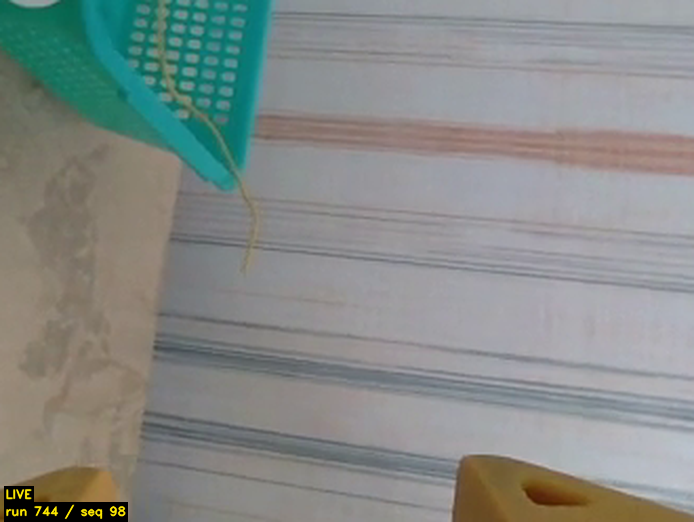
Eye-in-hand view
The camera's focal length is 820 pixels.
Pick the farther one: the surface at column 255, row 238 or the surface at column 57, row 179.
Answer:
The more distant is the surface at column 255, row 238.
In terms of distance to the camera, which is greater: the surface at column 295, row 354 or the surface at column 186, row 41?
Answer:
The surface at column 295, row 354, it's more distant.
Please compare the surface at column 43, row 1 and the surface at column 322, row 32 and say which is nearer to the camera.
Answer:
Should be the surface at column 43, row 1.
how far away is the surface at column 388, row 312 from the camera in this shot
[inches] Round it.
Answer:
Approximately 30in.
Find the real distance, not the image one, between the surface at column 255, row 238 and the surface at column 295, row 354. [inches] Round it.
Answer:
Roughly 5in in a straight line.
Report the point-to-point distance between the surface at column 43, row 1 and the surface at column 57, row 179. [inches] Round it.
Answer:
Just about 10in.
